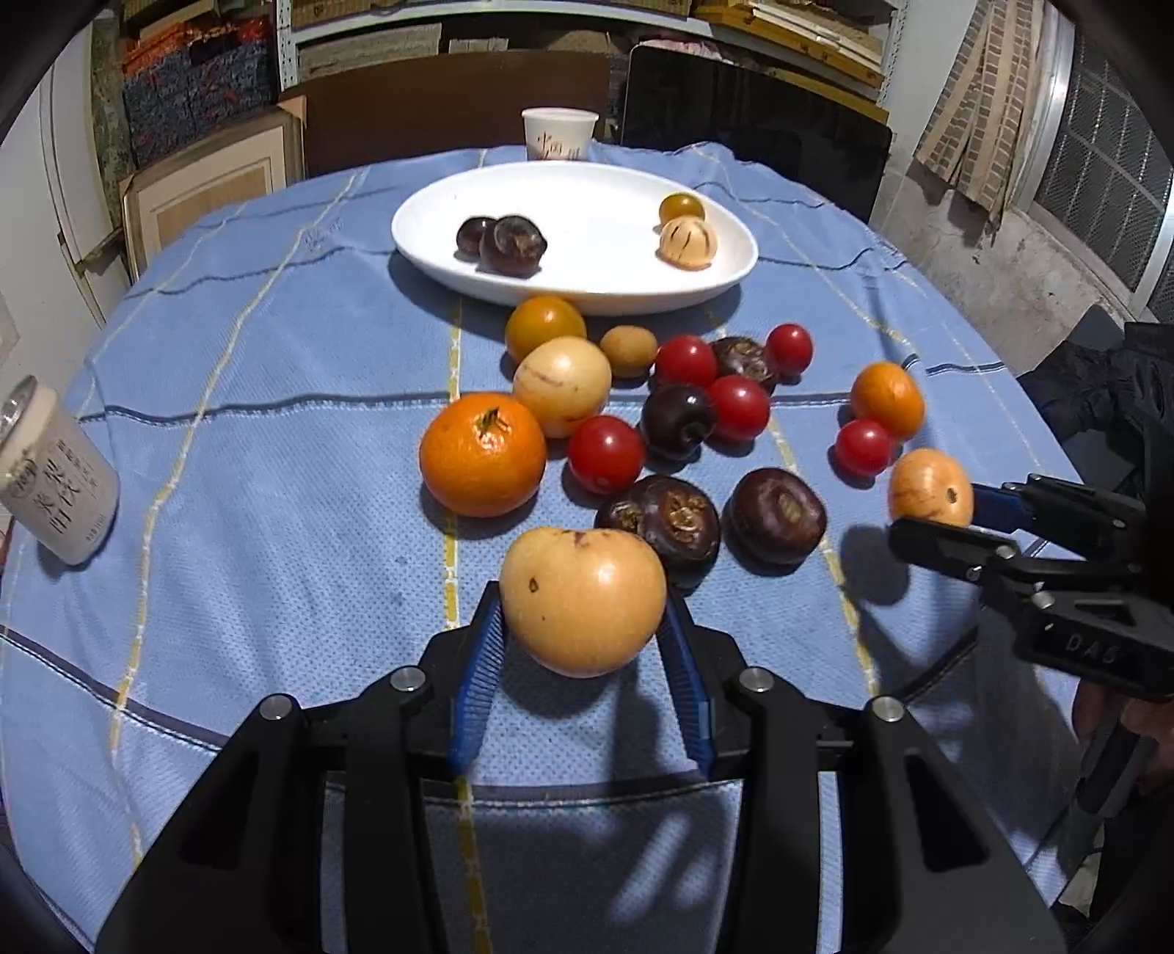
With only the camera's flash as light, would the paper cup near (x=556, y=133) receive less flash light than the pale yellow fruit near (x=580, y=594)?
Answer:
Yes.
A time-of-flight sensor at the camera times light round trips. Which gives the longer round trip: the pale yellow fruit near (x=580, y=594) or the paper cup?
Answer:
The paper cup.
